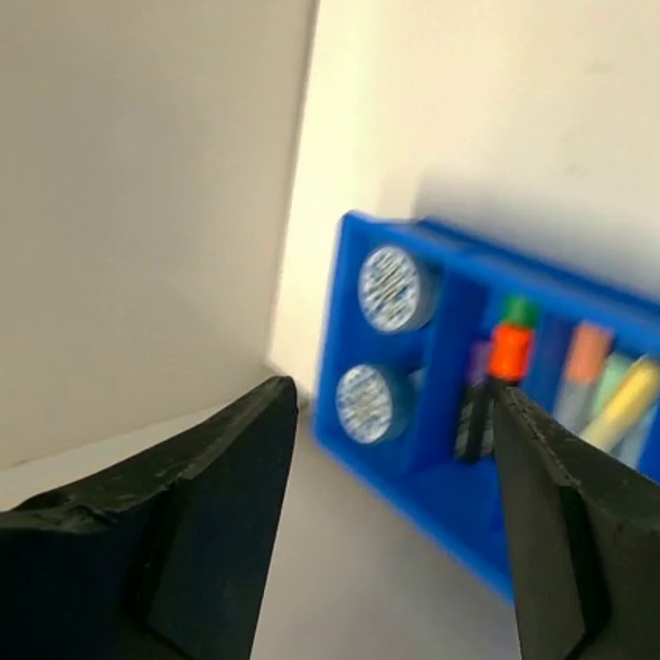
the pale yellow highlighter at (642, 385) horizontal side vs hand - right
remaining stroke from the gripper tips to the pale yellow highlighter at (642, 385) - 4 in
